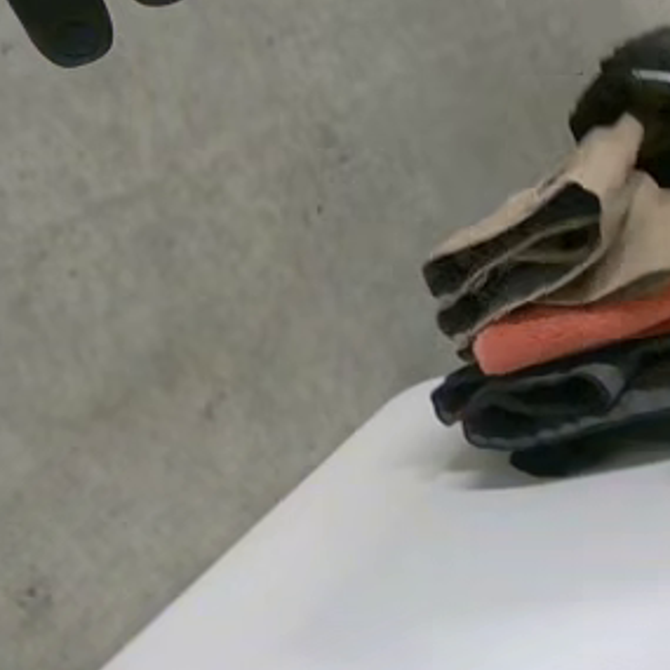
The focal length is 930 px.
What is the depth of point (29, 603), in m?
0.64
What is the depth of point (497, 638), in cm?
48.9
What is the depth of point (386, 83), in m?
1.08
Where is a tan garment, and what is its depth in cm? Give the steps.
Location: (539, 240)
Edges: (517, 196), (577, 275)
Span in the image = sqrt((577 - 517)^2 + (275 - 196)^2) = 99 px
Real span: about 6.4 cm
Distance from the camera = focal length * real span / span in the image = 930 * 6.4 / 99 = 60.1 cm
